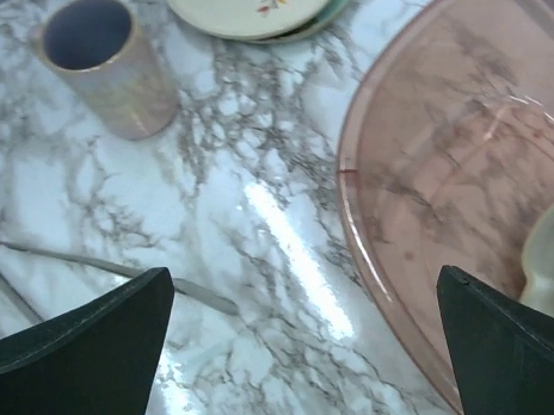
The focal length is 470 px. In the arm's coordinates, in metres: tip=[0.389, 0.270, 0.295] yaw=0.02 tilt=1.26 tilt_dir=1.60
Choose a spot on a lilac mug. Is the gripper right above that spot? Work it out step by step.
Lilac mug: at (92, 42)
Where the gripper would land: (327, 361)
Offset right in the picture ≈ -0.216 m
Offset up in the picture ≈ 0.284 m
Picture right, in the arm's axes = (cos(yaw), sin(yaw)) = (cos(0.02), sin(0.02)) = (1.000, 0.020)
Picture up, in the arm's axes = (-sin(yaw), cos(yaw)) = (-0.020, 1.000)
Move = offset right × picture right + offset up × picture up = -0.216 × (1.000, 0.020) + 0.284 × (-0.020, 1.000) = (-0.222, 0.280) m
Target = tip + move = (0.389, 0.270) + (-0.222, 0.280) = (0.167, 0.550) m
Length of the move = √((-0.222)² + 0.280²) = 0.357 m
Lined up (within 0.02 m)? 0.357 ≥ 0.02, so no
